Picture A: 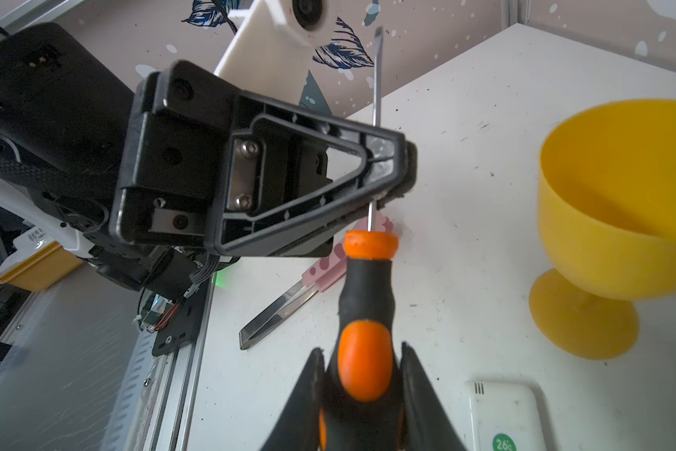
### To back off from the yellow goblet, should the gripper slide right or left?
left

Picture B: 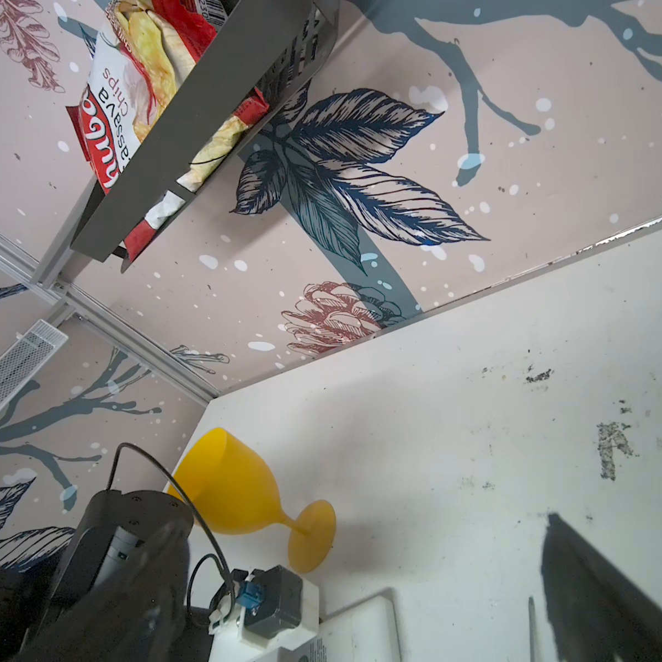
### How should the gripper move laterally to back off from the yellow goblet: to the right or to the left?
right

